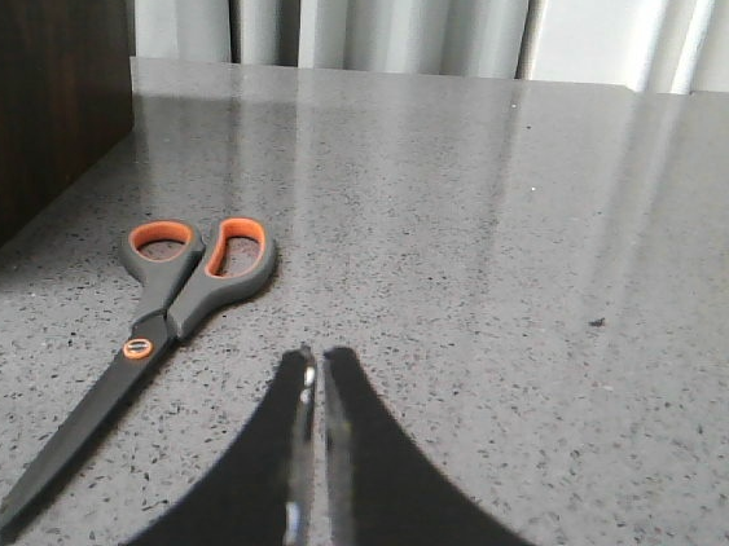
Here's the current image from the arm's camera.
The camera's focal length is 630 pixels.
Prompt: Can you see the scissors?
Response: Yes

